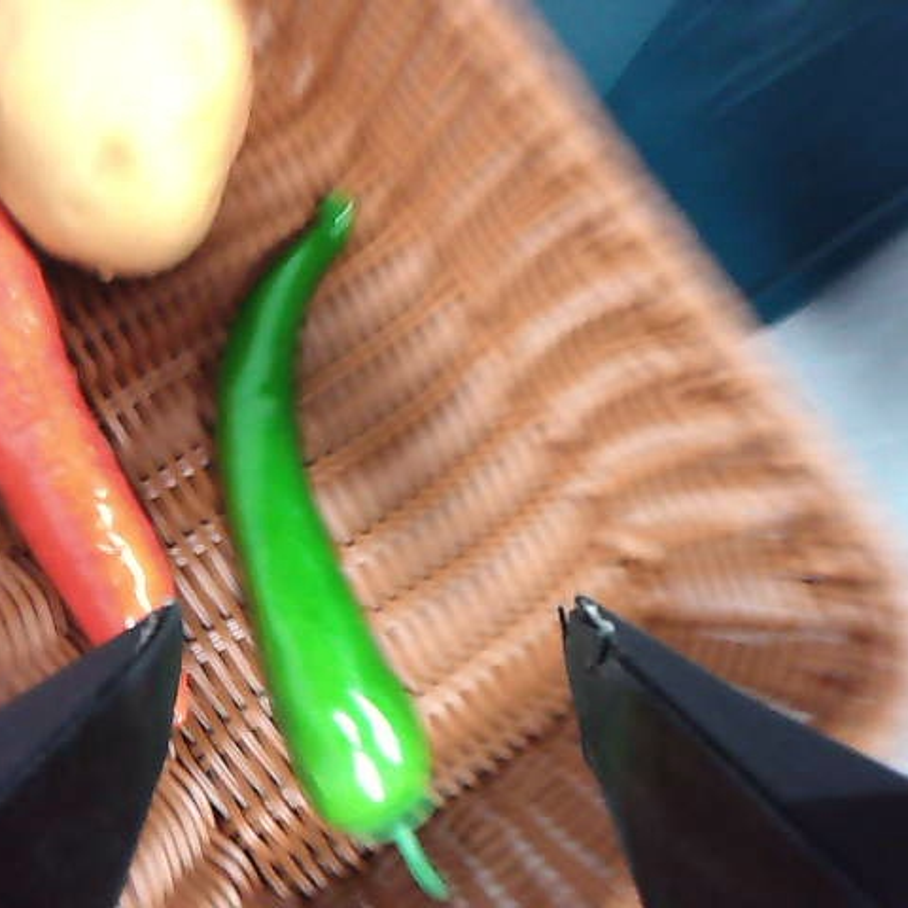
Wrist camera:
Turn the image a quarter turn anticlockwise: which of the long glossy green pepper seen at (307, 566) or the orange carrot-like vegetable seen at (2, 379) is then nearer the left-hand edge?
The orange carrot-like vegetable
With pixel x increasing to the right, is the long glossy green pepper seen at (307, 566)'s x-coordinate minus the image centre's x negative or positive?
Negative
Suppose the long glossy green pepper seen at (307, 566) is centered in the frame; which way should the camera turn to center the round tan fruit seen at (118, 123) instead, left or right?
Left
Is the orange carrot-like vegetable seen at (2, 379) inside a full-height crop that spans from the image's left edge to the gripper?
Yes
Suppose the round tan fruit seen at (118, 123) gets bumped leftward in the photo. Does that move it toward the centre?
No
